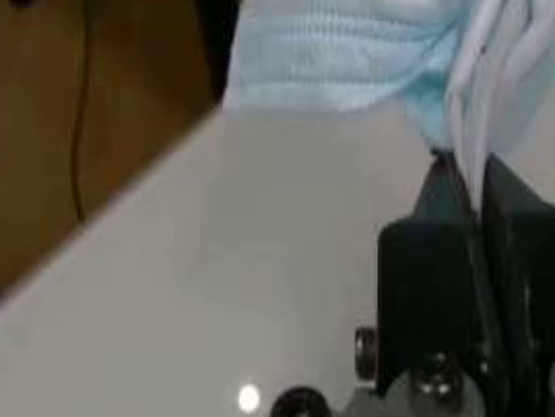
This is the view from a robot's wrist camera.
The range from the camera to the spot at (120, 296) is 23.3 centimetres.
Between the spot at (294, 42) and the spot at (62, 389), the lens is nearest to the spot at (294, 42).
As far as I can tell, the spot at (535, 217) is 10.9 centimetres from the camera.
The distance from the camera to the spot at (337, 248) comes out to 22.8 centimetres.
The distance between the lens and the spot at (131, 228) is 25.0 centimetres.
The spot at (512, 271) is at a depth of 10.3 centimetres.
